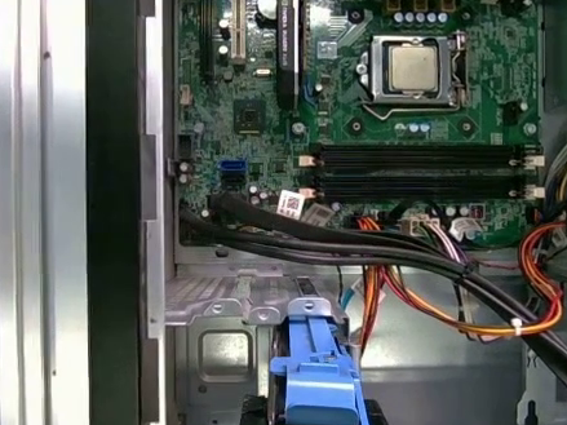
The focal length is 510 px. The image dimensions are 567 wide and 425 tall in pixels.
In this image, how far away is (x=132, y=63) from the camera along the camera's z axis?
18.5 centimetres

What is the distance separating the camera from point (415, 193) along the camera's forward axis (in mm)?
340

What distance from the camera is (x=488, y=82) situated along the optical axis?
349 mm

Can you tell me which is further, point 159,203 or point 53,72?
point 53,72

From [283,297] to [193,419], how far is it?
6.93 inches

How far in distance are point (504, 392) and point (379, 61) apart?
0.820 ft

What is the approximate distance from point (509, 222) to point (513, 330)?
108 millimetres

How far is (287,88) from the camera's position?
0.910 ft

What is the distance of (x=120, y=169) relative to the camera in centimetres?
18.5

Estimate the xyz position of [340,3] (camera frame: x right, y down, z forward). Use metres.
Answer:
(0.038, -0.142, 0.347)

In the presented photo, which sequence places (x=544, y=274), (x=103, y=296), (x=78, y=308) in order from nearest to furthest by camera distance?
(x=103, y=296) → (x=544, y=274) → (x=78, y=308)

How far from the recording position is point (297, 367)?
0.136 meters

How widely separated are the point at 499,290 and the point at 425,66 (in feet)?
0.510

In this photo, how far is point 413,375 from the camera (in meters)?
0.362

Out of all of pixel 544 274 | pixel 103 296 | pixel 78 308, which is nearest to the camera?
pixel 103 296

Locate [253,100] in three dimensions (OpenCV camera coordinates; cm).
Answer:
(-2.0, -7.5, 34.3)

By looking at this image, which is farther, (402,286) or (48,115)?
(48,115)

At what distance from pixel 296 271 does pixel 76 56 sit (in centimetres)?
21.7

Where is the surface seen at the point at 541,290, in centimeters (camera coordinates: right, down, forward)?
(15.2, 4.6, 30.0)

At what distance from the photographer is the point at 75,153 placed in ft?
1.179

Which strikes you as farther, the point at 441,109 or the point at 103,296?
the point at 441,109

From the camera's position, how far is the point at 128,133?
0.185 meters

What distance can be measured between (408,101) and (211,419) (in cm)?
25.7
